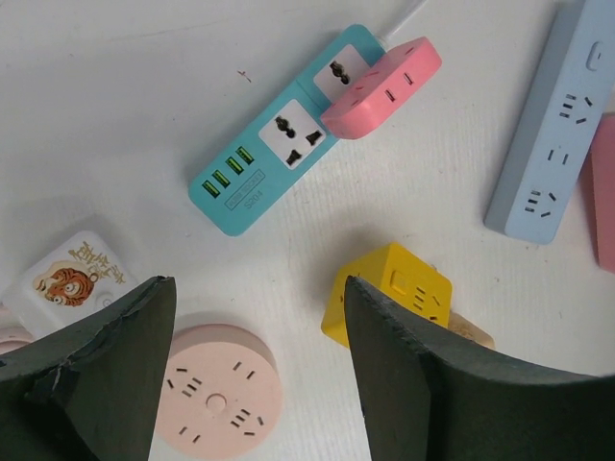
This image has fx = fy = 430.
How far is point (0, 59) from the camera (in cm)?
28.2
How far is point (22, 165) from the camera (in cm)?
29.5
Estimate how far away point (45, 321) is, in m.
0.241
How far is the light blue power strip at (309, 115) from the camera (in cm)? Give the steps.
Actual size ≈ 15.6 cm
Opposite edges: (208, 217), (379, 46)
Size in the image = √((379 - 208)² + (217 - 46)²) = 242 px
Depth = focal length · actual size / size in the image = 430 · 15.6 / 242 = 27.7 cm
